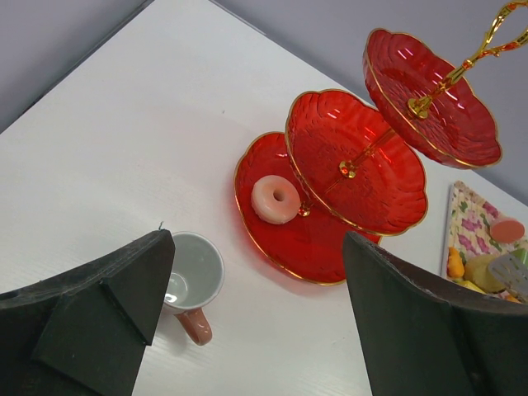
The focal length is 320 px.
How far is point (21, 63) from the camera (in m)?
0.378
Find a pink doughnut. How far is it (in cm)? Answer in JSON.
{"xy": [275, 201], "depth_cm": 42.5}
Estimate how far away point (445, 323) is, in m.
0.063
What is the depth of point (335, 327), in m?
0.414
